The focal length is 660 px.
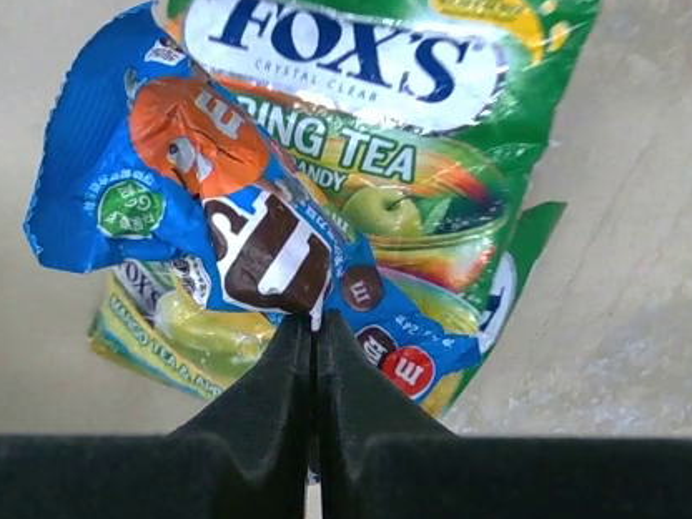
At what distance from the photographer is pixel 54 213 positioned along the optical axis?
0.117m

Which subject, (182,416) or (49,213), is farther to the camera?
(182,416)

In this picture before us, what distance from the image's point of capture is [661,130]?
262 mm

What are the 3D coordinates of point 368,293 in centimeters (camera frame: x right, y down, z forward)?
(0.5, 0.8, 16.2)

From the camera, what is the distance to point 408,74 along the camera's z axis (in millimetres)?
180

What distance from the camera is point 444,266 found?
0.594 ft

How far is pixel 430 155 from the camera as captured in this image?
7.16 inches

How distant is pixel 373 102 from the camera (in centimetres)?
18.0

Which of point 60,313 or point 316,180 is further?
point 60,313

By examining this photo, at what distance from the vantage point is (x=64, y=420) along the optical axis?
268 mm

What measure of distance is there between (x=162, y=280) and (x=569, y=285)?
166 mm

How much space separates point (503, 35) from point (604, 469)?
16.1 centimetres

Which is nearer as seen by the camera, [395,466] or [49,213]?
[395,466]

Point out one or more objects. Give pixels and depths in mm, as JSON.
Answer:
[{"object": "blue packet", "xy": [170, 180], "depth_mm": 123}, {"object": "green packet", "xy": [443, 65], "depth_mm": 179}]

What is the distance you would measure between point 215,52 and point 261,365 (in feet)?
0.383

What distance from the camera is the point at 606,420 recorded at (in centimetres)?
28.4

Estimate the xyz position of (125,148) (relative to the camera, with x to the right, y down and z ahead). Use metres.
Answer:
(-0.042, -0.021, 0.122)

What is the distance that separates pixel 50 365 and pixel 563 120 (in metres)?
0.228
